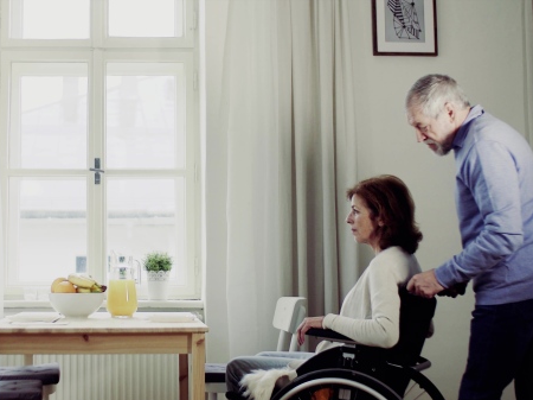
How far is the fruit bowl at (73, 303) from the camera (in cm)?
234.6
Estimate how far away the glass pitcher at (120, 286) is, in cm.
246.5
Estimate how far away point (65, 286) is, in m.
2.352
